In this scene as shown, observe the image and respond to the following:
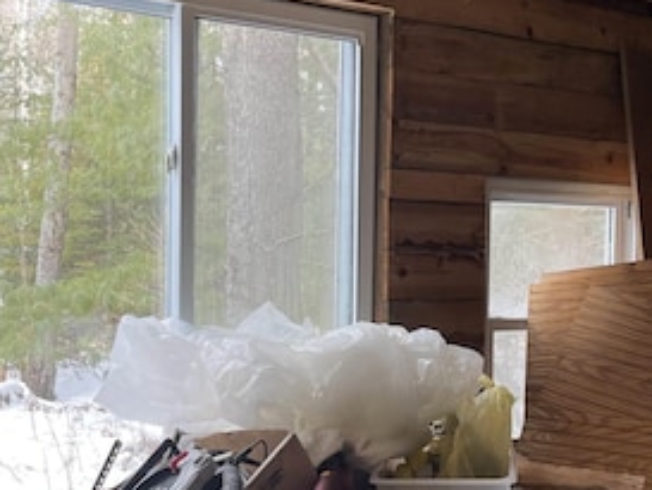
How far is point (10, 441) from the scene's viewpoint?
2576 mm

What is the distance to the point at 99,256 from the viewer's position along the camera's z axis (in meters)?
2.67

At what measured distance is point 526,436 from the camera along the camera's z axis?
3.18 m

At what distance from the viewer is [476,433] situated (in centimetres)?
232

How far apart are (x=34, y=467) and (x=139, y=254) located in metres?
0.56

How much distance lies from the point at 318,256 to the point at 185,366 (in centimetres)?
84

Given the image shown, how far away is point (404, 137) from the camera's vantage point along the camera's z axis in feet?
10.3

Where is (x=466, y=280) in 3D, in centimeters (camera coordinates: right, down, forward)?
(42, 11, 328)

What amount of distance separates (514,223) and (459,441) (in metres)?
1.26

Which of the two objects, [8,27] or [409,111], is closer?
[8,27]

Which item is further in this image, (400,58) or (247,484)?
(400,58)

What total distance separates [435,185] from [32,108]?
1184 mm

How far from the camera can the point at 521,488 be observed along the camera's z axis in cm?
250

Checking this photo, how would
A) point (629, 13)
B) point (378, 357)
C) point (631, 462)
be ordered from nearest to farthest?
point (378, 357)
point (631, 462)
point (629, 13)

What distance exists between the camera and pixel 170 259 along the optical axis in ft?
9.11

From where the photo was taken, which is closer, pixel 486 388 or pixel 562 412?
pixel 486 388

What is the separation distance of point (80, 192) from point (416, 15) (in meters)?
1.13

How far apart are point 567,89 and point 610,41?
26 centimetres

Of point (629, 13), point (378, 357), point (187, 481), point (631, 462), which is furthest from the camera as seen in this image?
point (629, 13)

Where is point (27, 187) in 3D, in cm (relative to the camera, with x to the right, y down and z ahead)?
(-69, -13, 257)

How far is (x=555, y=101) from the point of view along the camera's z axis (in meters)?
3.48

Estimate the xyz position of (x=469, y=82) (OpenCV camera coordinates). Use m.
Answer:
(0.42, -0.48, 3.29)

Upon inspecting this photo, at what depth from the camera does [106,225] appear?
2678mm
